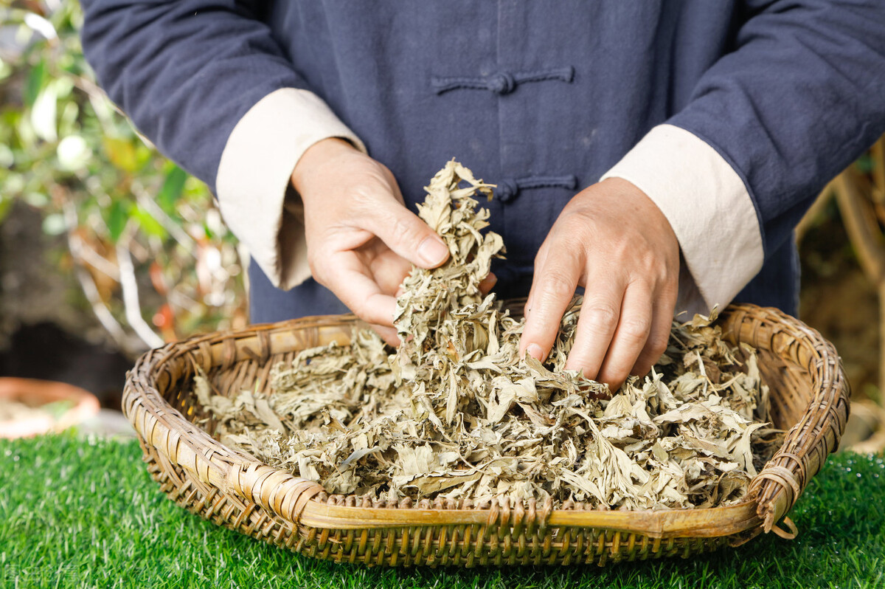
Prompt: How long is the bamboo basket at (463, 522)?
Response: It's 45.0 centimetres long.

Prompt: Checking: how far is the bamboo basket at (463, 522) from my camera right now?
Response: About 65.9 centimetres.

